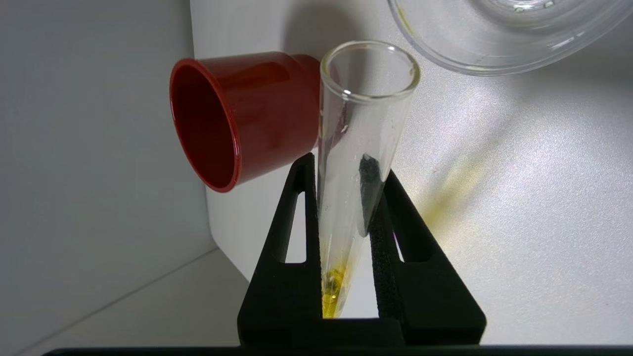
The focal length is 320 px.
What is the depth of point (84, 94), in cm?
31.1
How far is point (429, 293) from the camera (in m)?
0.071
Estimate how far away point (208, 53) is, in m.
0.337
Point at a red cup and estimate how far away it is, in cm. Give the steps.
Pixel: (245, 97)
Edge pixels: (242, 55), (252, 178)
Size in pixels = √((252 - 242)² + (178 - 55)²) = 123 px
True size ≈ 7.3 cm
Distance = focal length · true size / size in pixels = 320 · 7.3 / 123 = 19.0 cm
